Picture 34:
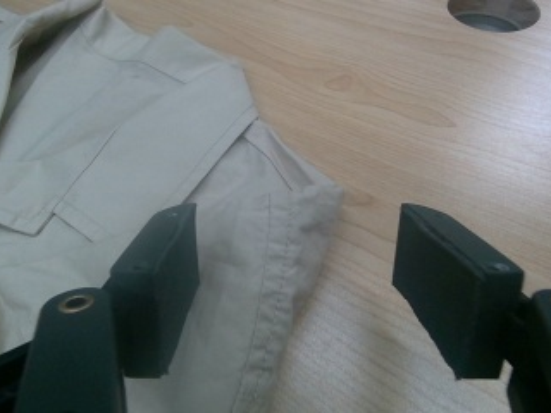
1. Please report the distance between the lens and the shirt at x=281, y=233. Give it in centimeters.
10.4 centimetres.
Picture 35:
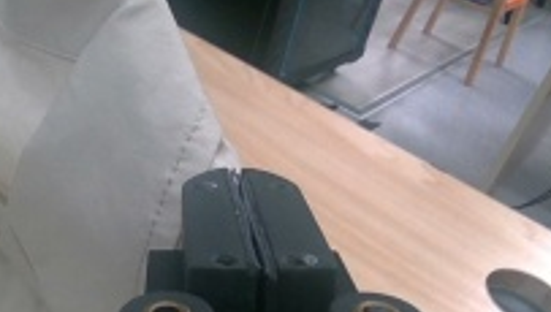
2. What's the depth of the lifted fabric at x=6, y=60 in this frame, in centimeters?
17.9 centimetres.
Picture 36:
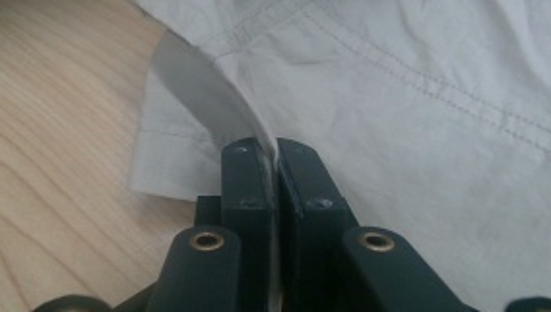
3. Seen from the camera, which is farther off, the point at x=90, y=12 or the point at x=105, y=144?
The point at x=90, y=12.
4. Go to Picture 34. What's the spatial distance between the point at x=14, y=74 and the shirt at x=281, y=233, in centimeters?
18.6 centimetres.
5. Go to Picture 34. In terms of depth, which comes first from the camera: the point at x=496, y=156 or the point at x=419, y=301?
The point at x=419, y=301.
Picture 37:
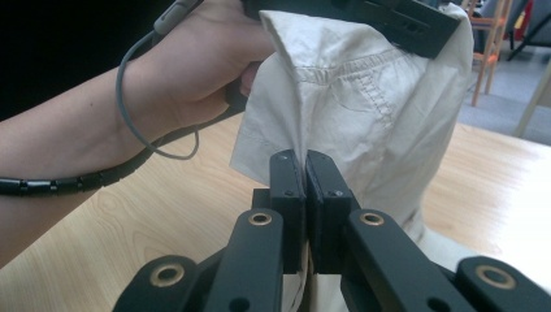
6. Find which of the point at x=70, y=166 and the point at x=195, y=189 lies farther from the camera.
The point at x=195, y=189.
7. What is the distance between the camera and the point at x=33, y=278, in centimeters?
25.3 centimetres.
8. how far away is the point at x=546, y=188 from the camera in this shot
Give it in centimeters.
32.1 centimetres.
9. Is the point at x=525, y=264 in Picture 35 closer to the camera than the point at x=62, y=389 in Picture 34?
No.
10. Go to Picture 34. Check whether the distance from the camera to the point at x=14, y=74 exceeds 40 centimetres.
No.
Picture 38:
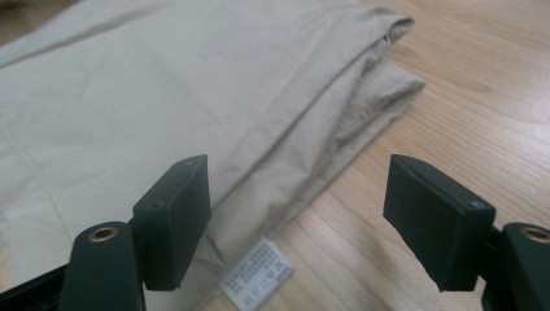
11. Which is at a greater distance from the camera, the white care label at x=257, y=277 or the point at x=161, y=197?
The white care label at x=257, y=277.
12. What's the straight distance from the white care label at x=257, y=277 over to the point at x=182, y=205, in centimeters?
5.5 centimetres.
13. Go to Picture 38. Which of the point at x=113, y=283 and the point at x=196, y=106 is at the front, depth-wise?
The point at x=113, y=283.
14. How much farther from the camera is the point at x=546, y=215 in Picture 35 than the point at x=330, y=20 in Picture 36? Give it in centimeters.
154.3 centimetres.
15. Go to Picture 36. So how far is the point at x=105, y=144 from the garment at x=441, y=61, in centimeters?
10.3 centimetres.
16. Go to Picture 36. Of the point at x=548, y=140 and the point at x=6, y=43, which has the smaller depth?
The point at x=548, y=140.
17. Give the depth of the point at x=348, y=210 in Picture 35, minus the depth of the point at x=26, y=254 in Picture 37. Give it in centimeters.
11.9 centimetres.
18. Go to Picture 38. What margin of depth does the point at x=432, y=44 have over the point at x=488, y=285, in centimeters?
12.2 centimetres.
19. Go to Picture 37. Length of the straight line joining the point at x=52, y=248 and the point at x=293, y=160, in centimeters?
30.8 centimetres.
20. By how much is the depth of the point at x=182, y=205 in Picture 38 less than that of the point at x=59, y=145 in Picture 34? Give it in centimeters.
9.4 centimetres.
